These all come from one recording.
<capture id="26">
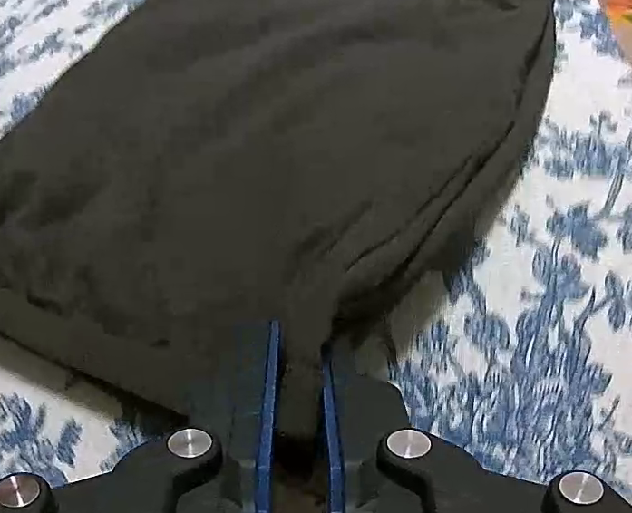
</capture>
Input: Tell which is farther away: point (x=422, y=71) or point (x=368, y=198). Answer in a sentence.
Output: Point (x=422, y=71) is more distant.
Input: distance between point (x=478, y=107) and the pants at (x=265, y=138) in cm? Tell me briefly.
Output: Approximately 7.0 cm.
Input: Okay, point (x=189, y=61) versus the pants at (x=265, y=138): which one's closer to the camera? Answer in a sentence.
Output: The pants at (x=265, y=138) are nearer.
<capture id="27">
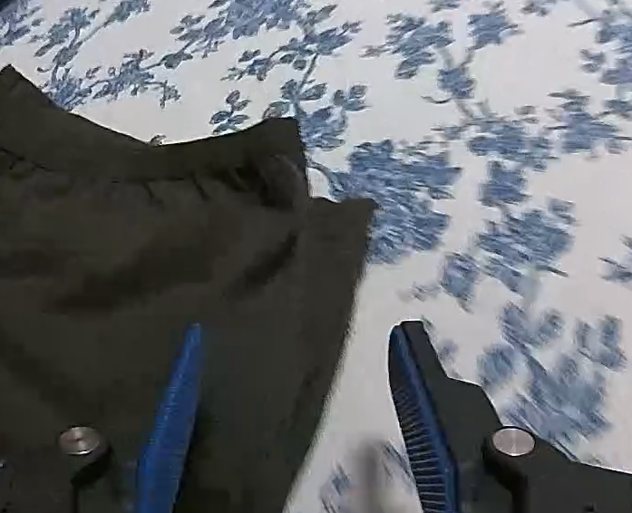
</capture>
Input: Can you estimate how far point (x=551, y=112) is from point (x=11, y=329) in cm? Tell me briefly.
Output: Straight line: 23.4 cm.
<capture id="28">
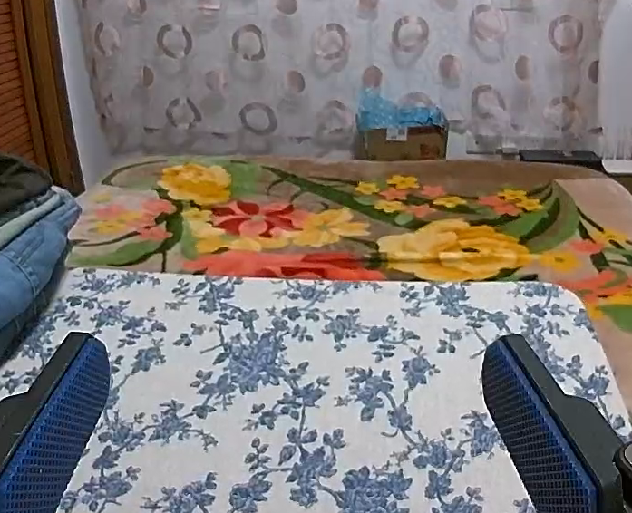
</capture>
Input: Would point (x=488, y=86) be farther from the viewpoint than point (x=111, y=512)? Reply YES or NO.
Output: YES
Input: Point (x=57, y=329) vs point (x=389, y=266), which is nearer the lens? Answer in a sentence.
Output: Point (x=57, y=329) is the nearer one.
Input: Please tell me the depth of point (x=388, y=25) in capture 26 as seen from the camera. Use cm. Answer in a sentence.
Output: The camera is 21.5 cm from point (x=388, y=25) in capture 26.
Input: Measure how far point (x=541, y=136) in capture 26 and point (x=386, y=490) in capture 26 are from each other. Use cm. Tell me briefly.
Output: Looks like 13.8 cm.
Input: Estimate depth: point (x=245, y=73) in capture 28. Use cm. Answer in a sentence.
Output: It's roughly 213.7 cm from the lens.
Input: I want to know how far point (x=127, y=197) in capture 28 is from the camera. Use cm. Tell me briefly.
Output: Looks like 136.1 cm.
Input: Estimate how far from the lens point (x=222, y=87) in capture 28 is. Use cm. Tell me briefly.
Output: 217.3 cm from the camera.
